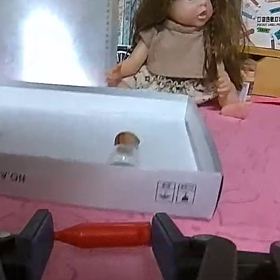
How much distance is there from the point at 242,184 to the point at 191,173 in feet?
0.318

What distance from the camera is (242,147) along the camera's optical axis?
40.7cm

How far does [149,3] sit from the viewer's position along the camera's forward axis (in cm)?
52.5

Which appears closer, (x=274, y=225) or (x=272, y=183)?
(x=274, y=225)

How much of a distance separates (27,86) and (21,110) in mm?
40

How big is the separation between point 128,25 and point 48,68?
14.8 centimetres

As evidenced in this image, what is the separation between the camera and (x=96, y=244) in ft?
0.688

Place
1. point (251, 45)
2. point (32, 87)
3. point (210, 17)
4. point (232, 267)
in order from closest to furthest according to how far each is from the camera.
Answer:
point (232, 267) → point (32, 87) → point (210, 17) → point (251, 45)

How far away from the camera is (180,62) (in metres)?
0.546

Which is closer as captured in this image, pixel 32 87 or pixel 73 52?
pixel 32 87

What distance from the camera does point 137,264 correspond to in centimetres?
20.7

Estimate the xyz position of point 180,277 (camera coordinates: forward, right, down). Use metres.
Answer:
(0.098, 0.012, 0.038)

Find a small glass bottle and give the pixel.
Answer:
(119, 157)

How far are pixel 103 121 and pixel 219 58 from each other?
0.223 m

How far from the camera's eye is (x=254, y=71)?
580 millimetres

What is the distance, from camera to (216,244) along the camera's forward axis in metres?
0.094

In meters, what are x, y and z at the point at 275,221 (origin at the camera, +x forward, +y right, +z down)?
(0.263, 0.103, 0.062)

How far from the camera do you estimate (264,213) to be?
0.275 metres
